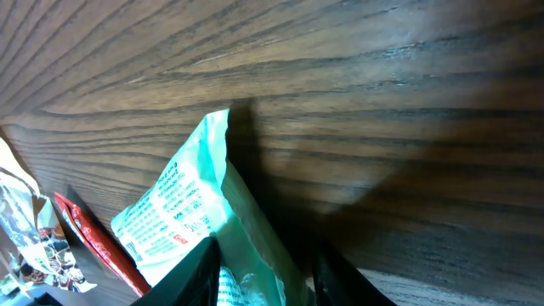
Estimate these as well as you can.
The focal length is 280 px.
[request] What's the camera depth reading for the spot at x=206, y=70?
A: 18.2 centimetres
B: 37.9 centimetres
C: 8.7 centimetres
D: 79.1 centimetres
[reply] C
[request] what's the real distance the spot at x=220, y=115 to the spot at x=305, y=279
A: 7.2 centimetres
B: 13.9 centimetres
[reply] A
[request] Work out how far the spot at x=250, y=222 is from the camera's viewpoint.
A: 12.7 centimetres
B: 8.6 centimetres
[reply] B
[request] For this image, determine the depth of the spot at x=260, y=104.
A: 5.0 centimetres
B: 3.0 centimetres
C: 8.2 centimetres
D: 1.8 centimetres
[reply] C
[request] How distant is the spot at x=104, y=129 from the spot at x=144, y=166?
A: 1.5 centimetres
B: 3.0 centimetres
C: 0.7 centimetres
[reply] B
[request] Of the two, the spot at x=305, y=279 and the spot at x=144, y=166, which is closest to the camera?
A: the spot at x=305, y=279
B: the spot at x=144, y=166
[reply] A
